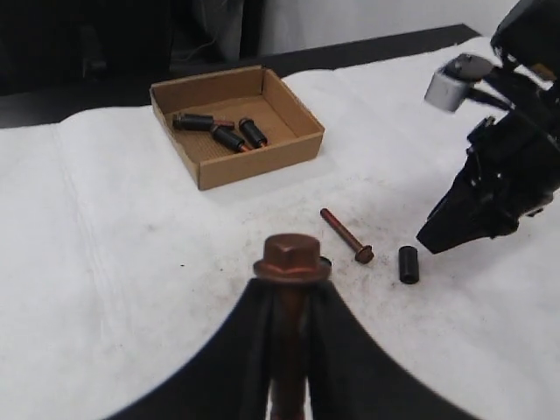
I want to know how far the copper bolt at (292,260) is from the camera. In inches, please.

4.2 in from the camera.

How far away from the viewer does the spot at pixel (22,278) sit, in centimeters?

Somewhere near 36.0 cm.

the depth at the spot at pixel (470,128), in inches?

Estimated at 24.0 in.

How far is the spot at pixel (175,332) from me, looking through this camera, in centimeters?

Close to 34.4 cm.

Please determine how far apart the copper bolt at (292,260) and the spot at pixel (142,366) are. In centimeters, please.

Close to 26.5 cm.

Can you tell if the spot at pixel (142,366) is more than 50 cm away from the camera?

No

